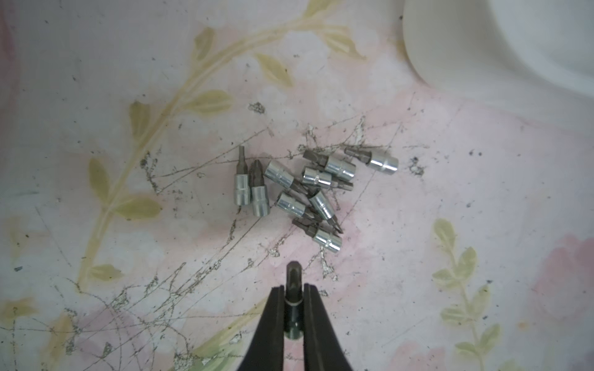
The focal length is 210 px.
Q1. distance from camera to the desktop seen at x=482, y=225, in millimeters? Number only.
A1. 149

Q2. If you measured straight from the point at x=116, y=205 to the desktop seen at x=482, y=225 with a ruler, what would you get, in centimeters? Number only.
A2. 25.0

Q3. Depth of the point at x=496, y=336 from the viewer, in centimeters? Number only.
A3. 16.5

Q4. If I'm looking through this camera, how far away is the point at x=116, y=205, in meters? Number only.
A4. 0.133

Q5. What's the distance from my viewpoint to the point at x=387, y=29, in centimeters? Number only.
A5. 12.5

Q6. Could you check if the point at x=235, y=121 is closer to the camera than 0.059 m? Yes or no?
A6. no

